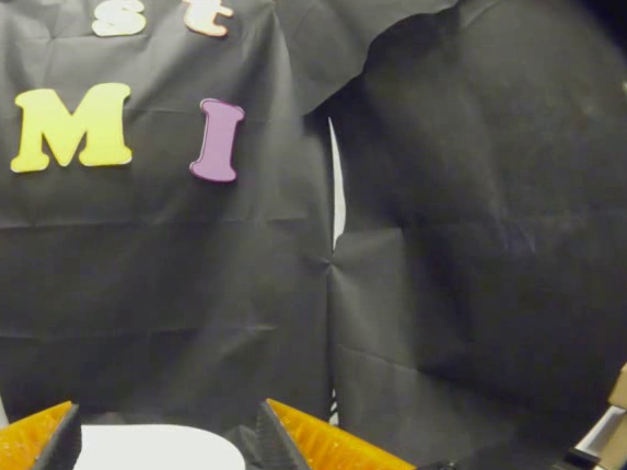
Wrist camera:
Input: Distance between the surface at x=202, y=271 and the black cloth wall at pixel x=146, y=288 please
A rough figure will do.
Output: 0.21 metres
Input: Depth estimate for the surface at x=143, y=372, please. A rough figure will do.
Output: 1.08 metres or so.
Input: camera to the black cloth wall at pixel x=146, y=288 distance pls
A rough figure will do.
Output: The depth is 1.08 metres.
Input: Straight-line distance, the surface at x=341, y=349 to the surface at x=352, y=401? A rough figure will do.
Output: It's about 0.20 metres.
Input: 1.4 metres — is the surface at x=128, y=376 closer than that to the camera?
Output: Yes.
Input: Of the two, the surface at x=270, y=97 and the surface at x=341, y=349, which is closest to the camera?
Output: The surface at x=341, y=349, I think.
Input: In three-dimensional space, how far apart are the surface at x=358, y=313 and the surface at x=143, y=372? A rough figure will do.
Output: Roughly 0.80 metres in a straight line.
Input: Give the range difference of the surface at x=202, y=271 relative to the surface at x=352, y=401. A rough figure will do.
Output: 0.18 metres, approximately.
